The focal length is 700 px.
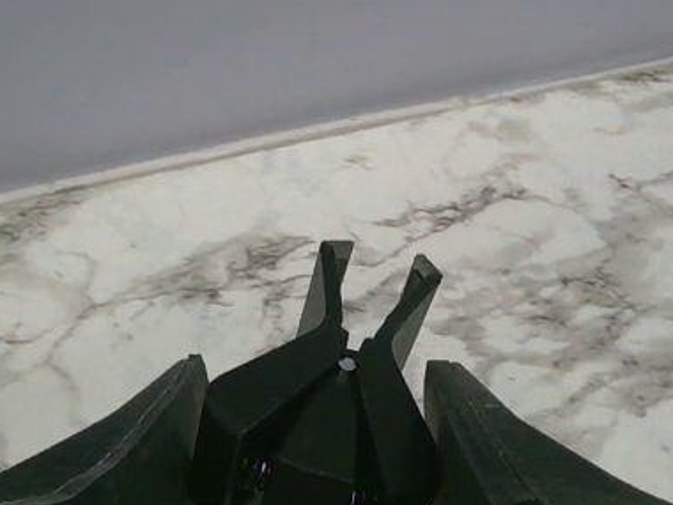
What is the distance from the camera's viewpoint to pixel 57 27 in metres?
0.346

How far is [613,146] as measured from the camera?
471 mm

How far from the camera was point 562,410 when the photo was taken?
36.9 cm

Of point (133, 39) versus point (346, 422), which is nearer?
point (346, 422)

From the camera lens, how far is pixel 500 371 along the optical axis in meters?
0.379

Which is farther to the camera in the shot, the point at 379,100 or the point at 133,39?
the point at 379,100

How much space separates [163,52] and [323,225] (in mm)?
131

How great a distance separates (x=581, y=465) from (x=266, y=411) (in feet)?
0.187

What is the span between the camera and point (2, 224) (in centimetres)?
40.4

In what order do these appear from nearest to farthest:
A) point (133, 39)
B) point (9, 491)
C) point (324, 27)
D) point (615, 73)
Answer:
point (9, 491)
point (133, 39)
point (324, 27)
point (615, 73)

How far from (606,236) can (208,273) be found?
246mm

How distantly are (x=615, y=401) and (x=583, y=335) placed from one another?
0.041 meters

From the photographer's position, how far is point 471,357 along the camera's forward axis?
38.2 centimetres

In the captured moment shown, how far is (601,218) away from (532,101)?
10.1 centimetres

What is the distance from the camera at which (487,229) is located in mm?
428

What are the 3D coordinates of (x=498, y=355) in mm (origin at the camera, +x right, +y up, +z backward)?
(91, -58, -384)

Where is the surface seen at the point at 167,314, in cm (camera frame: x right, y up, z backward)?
(-9.3, -3.4, -38.2)

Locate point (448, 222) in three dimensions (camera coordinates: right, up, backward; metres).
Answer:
(0.069, 0.018, -0.428)

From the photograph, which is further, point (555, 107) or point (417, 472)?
point (555, 107)

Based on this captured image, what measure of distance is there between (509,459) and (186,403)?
0.059 metres

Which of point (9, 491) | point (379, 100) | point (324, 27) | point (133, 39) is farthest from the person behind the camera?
point (379, 100)

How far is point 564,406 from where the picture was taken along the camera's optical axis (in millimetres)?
371

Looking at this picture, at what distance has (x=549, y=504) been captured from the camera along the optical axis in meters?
0.072
